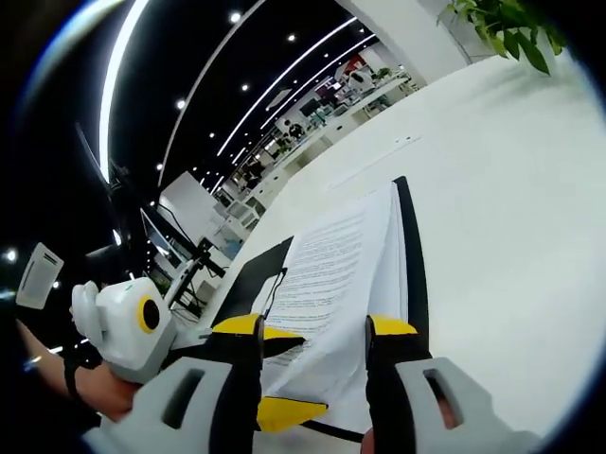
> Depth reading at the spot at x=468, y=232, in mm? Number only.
136
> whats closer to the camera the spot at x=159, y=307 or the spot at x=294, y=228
spot at x=159, y=307
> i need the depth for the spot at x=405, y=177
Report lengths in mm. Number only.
273
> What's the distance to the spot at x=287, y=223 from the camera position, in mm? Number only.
548
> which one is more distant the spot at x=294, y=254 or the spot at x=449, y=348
spot at x=294, y=254
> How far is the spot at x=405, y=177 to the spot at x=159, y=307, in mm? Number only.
339
